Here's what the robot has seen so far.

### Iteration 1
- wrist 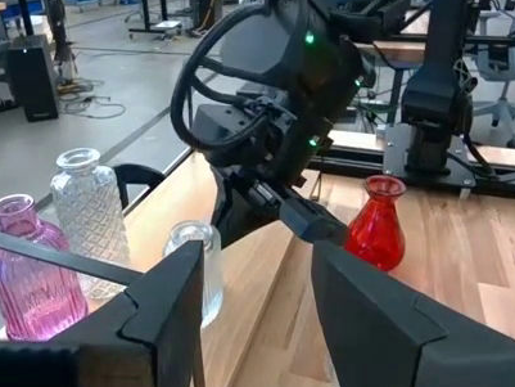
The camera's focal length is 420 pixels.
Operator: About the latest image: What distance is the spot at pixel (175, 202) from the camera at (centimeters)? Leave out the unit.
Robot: 52.1

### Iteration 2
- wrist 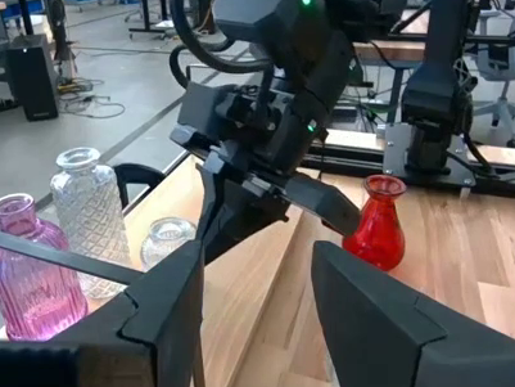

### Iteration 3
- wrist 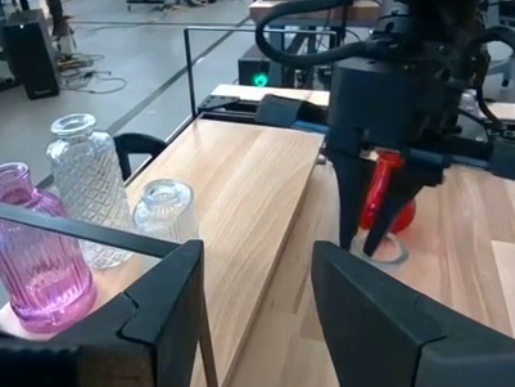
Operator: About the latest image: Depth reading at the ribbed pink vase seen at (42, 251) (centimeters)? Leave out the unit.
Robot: 28.5
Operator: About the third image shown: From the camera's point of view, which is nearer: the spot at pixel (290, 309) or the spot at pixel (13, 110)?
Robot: spot at pixel (290, 309)
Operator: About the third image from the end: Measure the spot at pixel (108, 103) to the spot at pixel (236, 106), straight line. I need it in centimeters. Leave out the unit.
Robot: 360.1
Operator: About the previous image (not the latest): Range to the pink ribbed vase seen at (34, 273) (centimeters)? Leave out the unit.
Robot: 28.9
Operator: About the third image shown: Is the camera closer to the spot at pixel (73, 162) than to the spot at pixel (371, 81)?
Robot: No
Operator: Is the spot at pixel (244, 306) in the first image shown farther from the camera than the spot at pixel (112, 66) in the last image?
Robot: No
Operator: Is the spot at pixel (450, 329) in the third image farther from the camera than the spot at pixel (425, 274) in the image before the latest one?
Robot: No
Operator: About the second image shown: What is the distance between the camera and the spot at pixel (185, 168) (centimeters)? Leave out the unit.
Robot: 60.6
